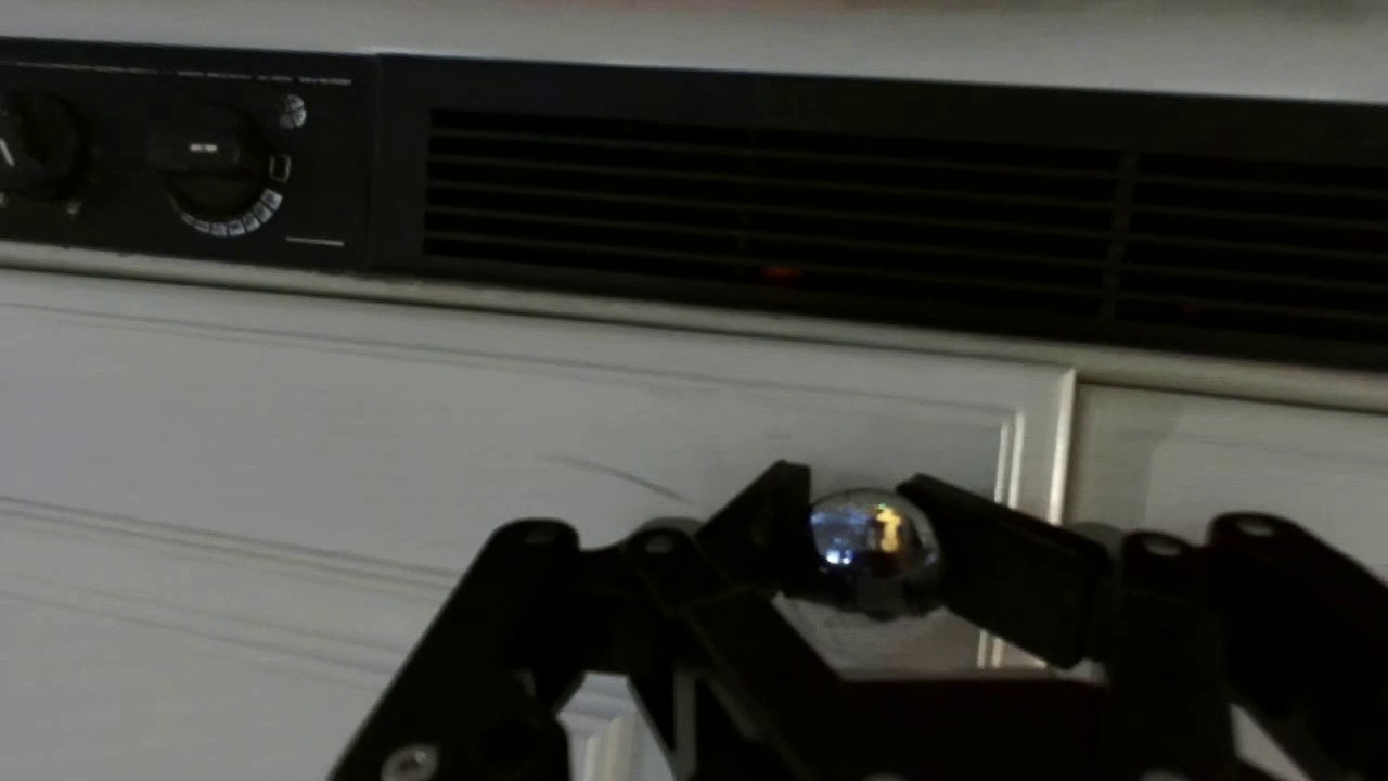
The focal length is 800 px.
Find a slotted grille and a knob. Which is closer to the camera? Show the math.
Slotted grille: at (1077, 234), depth ≈ 16.4 cm
Knob: at (40, 131), depth ≈ 19.7 cm
Depths: 16.4 < 19.7
Answer: slotted grille
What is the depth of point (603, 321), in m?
0.19
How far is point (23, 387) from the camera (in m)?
0.21
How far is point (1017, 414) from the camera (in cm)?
17.8
